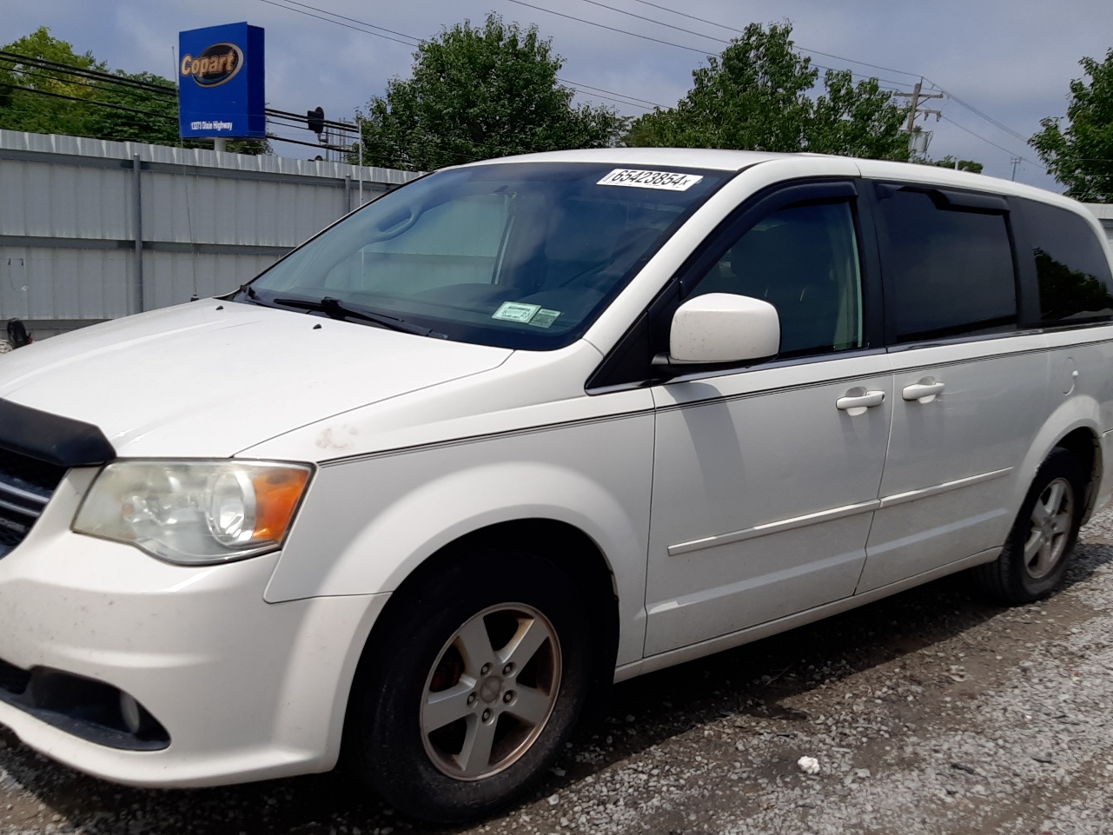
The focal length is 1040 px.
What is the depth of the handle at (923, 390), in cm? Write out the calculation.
Opposite edges: (902, 392), (942, 391)
Actual size ≈ 13.3 cm
Size in the image = √((942 - 902)² + (392 - 391)²) = 40 px
Depth = focal length × actual size / size in the image = 1040 × 13.3 / 40 = 345.8 cm
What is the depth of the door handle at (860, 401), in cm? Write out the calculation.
Opposite edges: (836, 409), (885, 393)
Actual size ≈ 15.5 cm
Size in the image = √((885 - 836)² + (409 - 393)²) = 52 px
Depth = focal length × actual size / size in the image = 1040 × 15.5 / 52 = 310.0 cm
